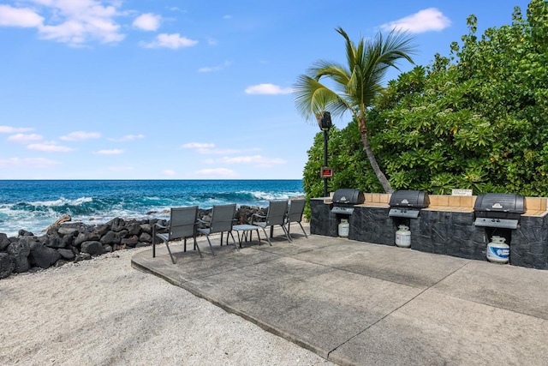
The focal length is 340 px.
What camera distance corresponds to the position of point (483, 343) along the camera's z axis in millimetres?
2910

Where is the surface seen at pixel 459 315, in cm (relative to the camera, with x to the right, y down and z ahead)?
(192, 136, 348)

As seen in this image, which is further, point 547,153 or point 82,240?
point 82,240

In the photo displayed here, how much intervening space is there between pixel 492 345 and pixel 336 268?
252 centimetres

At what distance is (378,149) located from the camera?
28.5 feet

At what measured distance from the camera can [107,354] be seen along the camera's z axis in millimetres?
3039

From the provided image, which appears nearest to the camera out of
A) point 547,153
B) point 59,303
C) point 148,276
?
point 59,303

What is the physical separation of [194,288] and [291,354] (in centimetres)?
191

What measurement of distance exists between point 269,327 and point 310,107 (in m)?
6.51

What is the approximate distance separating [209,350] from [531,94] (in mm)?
7765

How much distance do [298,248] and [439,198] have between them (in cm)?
313

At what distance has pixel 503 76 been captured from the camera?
794 cm

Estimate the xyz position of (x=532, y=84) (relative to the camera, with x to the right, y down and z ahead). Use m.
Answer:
(5.22, -1.99, 6.80)

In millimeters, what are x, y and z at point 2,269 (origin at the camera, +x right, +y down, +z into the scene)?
(-4954, 1581, 6145)

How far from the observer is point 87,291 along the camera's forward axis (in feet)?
15.9

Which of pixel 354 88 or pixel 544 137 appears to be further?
pixel 354 88

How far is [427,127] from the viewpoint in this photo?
309 inches

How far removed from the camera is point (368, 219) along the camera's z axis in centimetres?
735

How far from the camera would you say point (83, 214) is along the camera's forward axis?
25.5m

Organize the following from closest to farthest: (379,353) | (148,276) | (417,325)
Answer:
(379,353) → (417,325) → (148,276)

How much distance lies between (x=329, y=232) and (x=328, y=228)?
0.10 meters

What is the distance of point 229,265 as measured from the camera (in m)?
5.46

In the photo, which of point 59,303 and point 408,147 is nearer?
point 59,303
